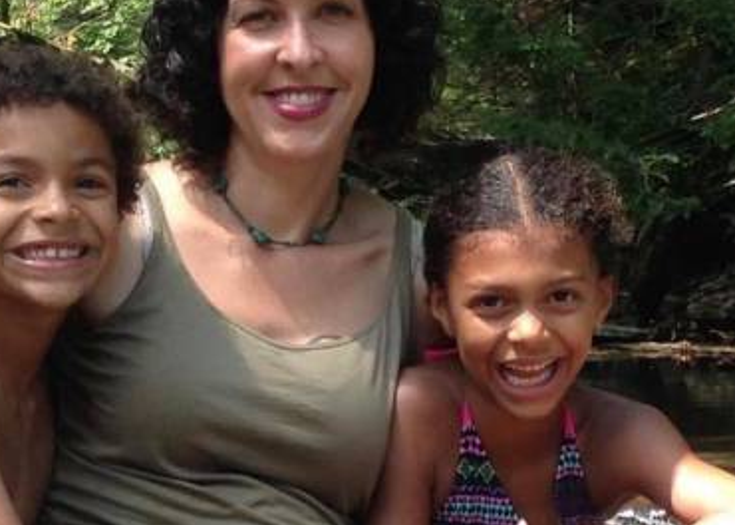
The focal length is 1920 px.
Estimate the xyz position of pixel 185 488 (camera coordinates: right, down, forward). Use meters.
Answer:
(-0.24, 0.29, 2.48)

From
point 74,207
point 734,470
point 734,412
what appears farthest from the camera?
point 734,412

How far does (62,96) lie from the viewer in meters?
2.45

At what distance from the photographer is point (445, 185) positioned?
2808 millimetres

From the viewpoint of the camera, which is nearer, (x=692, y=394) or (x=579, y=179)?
(x=579, y=179)

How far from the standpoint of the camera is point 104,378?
8.20 ft

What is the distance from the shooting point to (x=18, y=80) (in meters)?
2.44

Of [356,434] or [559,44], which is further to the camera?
[559,44]

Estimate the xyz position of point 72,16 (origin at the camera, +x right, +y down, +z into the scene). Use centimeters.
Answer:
(-200, -167, 1299)

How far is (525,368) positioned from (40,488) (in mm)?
669

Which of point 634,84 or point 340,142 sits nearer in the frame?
point 340,142

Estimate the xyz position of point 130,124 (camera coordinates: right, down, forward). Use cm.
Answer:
(-31, -18, 253)

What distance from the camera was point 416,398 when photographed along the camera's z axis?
2602 millimetres

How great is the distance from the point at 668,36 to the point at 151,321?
8.89 m

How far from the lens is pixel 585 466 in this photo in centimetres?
271

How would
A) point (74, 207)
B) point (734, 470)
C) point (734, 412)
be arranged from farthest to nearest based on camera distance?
point (734, 412) > point (734, 470) > point (74, 207)

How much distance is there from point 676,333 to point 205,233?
36.4 feet

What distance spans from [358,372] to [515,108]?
740 centimetres

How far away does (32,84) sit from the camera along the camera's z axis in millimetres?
2441

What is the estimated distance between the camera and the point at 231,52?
2.69 m

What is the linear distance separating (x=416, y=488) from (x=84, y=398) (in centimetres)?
46

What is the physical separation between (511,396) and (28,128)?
74 cm

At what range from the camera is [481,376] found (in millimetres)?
2640
